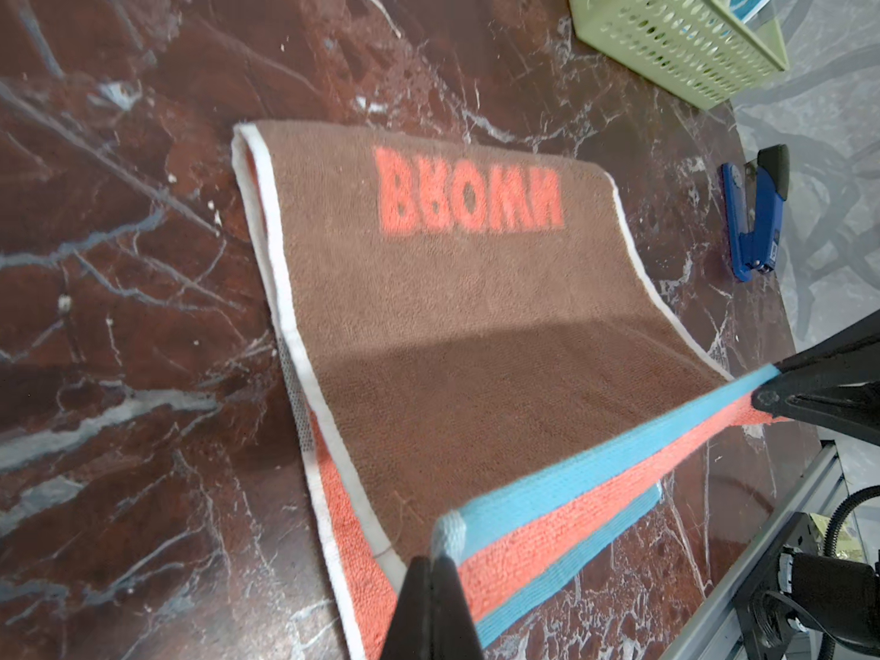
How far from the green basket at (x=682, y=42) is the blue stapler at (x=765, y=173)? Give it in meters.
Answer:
0.203 m
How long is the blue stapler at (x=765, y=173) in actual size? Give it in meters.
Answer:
0.139 m
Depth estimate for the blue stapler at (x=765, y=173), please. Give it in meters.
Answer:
0.476 m
